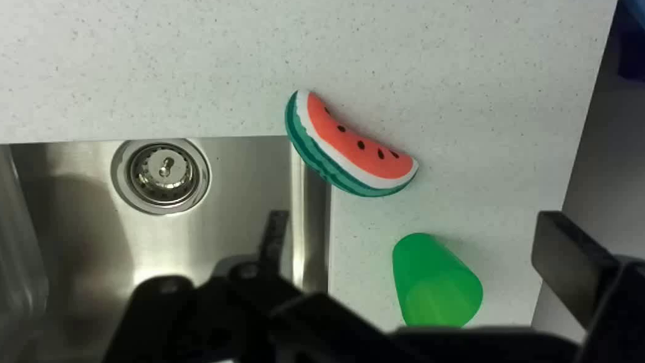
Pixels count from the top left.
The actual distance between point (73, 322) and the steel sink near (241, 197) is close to 0.271 metres.
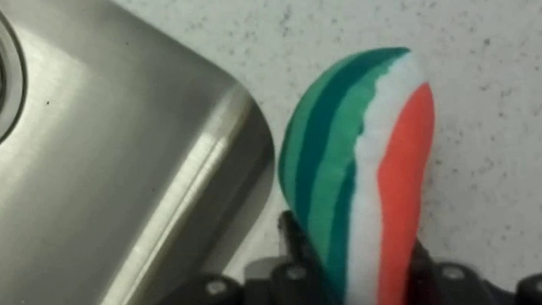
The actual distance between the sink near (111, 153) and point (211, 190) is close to 0.075 metres.
